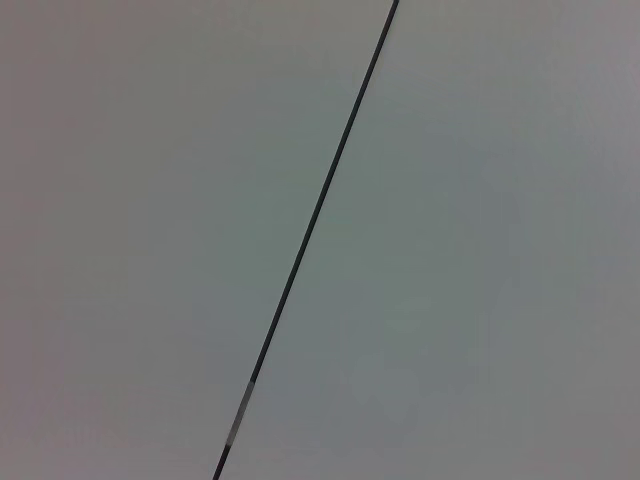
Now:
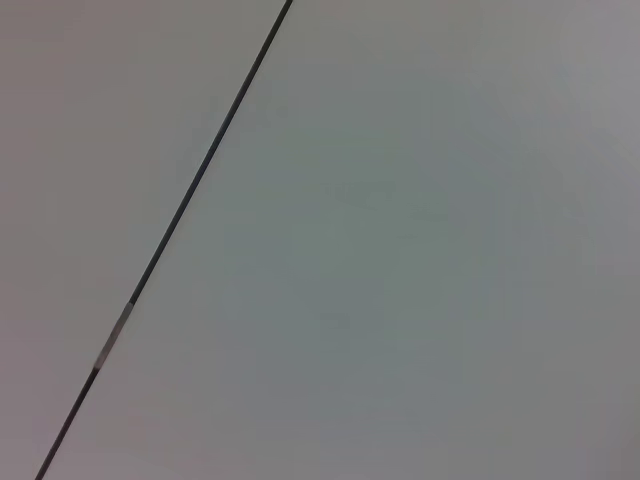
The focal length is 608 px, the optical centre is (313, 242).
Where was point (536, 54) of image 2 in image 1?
[602, 101]
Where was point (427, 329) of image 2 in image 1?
[534, 378]
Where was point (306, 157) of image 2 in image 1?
[394, 227]
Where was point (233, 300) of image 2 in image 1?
[343, 368]
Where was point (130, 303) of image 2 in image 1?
[251, 381]
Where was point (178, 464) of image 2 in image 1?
out of view
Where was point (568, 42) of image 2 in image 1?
[632, 85]
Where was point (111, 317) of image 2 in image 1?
[236, 395]
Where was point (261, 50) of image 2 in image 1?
[341, 137]
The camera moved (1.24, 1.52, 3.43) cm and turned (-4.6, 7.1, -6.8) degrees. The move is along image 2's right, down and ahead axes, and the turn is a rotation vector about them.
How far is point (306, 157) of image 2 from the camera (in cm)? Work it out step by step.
Match in image 1: (394, 227)
Lens distortion: small
Corrected for the turn = (394, 227) rotated by (4.6, -7.1, 6.8) degrees = (323, 184)
Parallax in y = 184 - 157 = 27 px
Pixels from centre = 184 - 242 = -58 px
Depth = (focal length · move down - pixels from centre · move ahead) / parallax = (608 · 1.52 - (-58) · 3.43) / 27 = (924.16 - (-198.94)) / 27 = 1123.1 / 27 = 41.6 cm
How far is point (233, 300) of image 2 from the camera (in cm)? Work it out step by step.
Match in image 1: (343, 368)
Lens distortion: small
Corrected for the turn = (343, 368) rotated by (4.6, -7.1, 6.8) degrees = (256, 316)
Parallax in x = 256 - 233 = 23 px
Pixels from centre = 256 - 313 = -57 px
Depth = (focal length · move right - pixels from centre · move ahead) / parallax = (608 · 1.24 - (-57) · 3.43) / 23 = (753.92 - (-195.51)) / 23 = 949.43 / 23 = 41.3 cm
